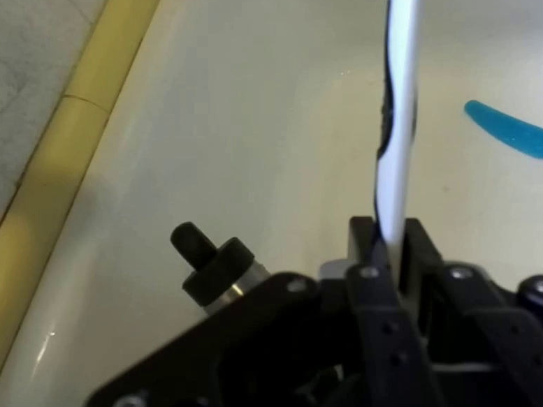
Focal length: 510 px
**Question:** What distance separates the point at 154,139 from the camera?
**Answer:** about 30.6 cm

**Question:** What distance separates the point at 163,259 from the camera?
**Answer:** about 31.0 cm

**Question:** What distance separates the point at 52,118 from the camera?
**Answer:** about 28.8 cm

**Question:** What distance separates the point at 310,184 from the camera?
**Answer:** about 41.5 cm

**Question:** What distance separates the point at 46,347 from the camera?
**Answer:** about 25.2 cm

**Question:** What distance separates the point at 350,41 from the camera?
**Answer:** about 43.4 cm

